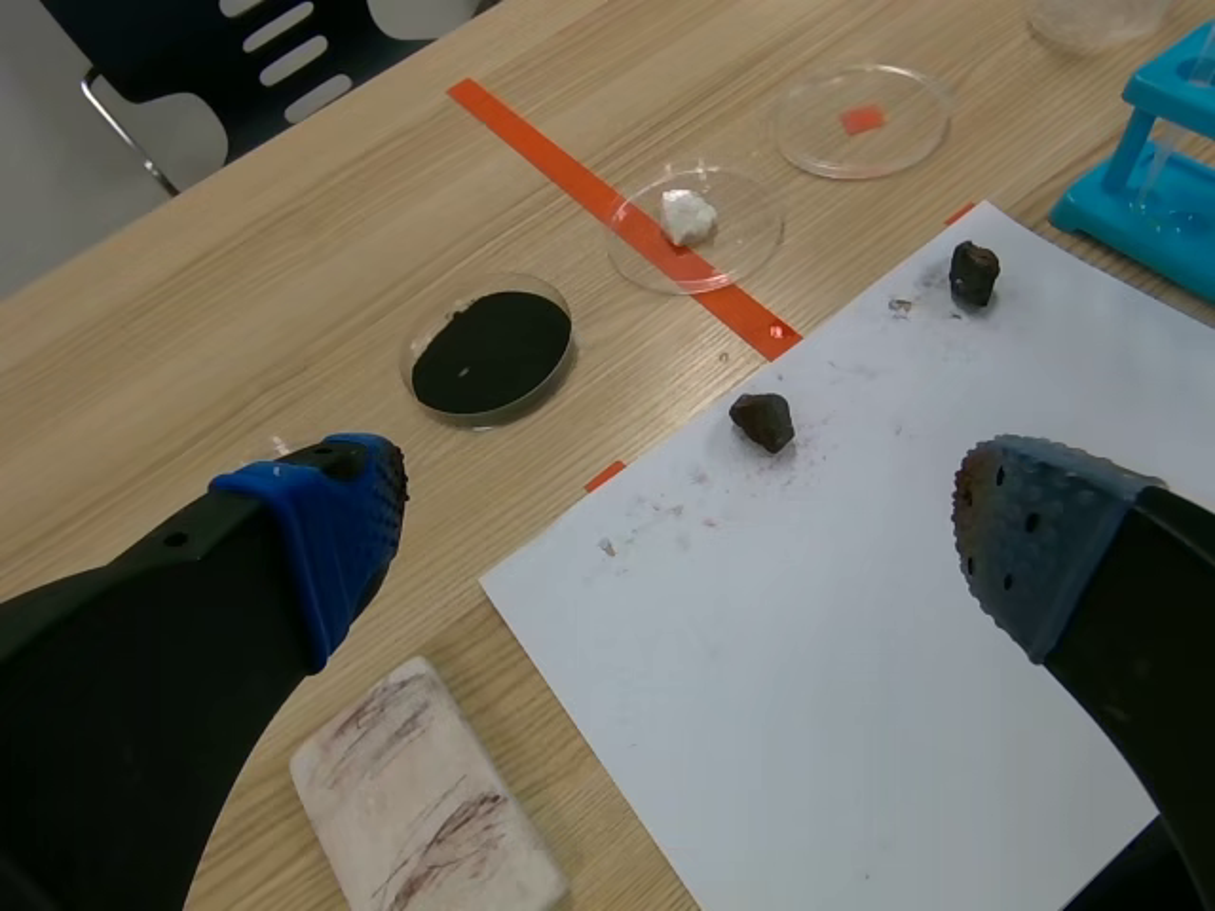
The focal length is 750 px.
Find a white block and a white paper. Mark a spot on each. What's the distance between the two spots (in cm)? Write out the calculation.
White block: pixel (429, 817), depth ≈ 25.2 cm
White paper: pixel (893, 648), depth ≈ 26.5 cm
Offset in the image plane ≈ 17.1 cm
Depth offset = 26.5 - 25.2 = 1.3 cm
Total distance = sqrt(offset in the image plane^2 + depth offset^2) = sqrt(17.1^2 + 1.3^2) = 17.1 cm
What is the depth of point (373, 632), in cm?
30.9
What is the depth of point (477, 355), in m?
0.373
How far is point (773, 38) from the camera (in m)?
0.462
